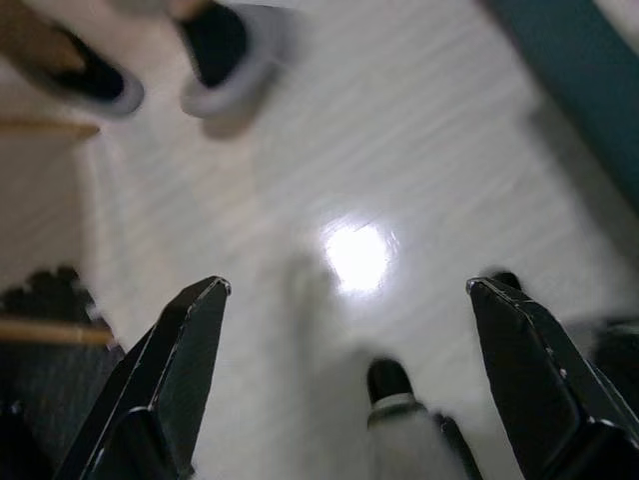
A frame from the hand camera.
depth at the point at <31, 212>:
80.6 centimetres
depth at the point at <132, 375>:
7.1 centimetres
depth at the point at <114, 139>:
78.6 centimetres
